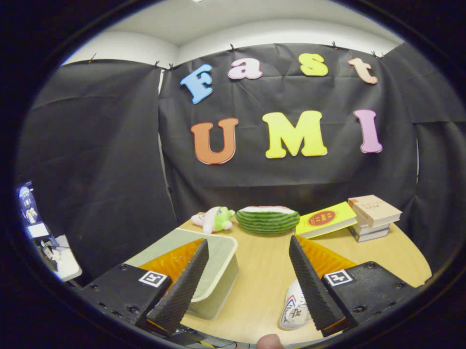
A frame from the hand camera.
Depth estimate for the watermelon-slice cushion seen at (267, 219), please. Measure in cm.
62.3 centimetres

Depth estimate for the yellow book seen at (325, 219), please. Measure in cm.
59.0 centimetres

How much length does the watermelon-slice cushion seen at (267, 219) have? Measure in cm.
28.0 centimetres

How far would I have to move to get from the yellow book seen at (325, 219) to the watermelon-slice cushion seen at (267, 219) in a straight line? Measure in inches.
10.0 inches

